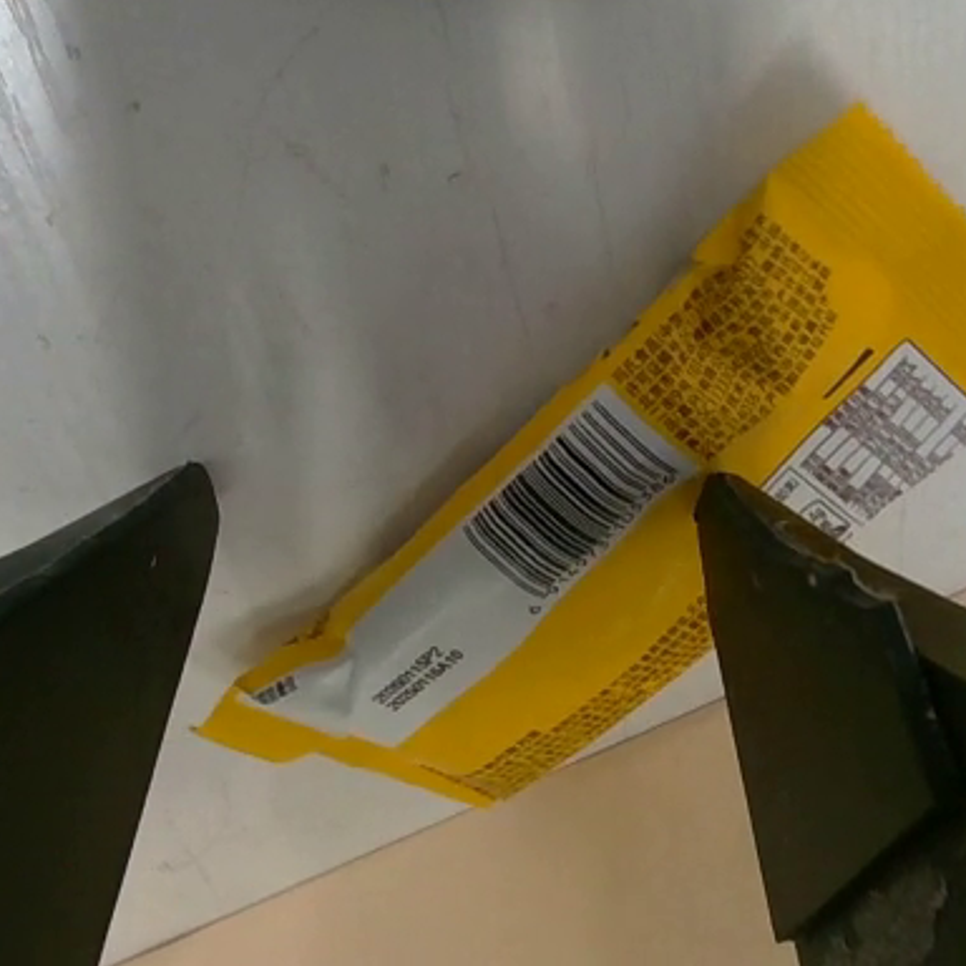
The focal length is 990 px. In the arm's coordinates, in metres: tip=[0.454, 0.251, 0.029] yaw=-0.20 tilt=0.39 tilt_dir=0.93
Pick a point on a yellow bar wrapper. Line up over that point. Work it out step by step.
Yellow bar wrapper: pixel (698, 466)
Where the gripper would land: (449, 463)
Error right in the picture: about 0.036 m
Error up in the picture: about 0.004 m
Picture right, in the arm's axes = (cos(yaw), sin(yaw)) = (cos(-0.20), sin(-0.20)) = (0.980, -0.199)
Picture up, in the arm's axes = (-sin(yaw), cos(yaw)) = (0.199, 0.980)
Move = error right * picture right + error up * picture up = 0.036 * (0.980, -0.199) + 0.004 * (0.199, 0.980) = (0.036, -0.003) m
Target = tip + move = (0.454, 0.251) + (0.036, -0.003) = (0.490, 0.248) m
Length of the move = sqrt(0.036^2 + (-0.003)^2) = 0.036 m
Lined up before the move (within 0.02 m)? 0.036 >= 0.02, so no
